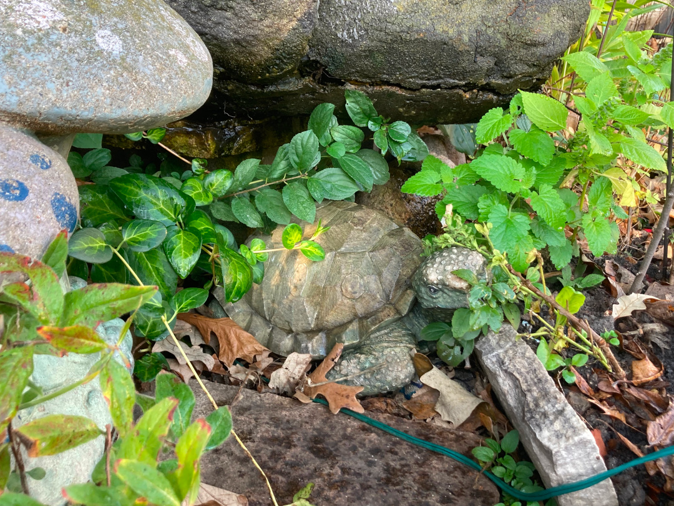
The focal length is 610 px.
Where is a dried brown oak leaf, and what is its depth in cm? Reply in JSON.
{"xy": [226, 337], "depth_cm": 87.5}
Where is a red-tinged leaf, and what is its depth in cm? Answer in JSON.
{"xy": [103, 303], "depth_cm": 44.7}
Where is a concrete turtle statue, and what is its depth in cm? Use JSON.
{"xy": [355, 295], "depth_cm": 87.1}
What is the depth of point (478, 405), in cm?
78.8
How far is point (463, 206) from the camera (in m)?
0.795
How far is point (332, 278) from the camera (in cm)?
88.5
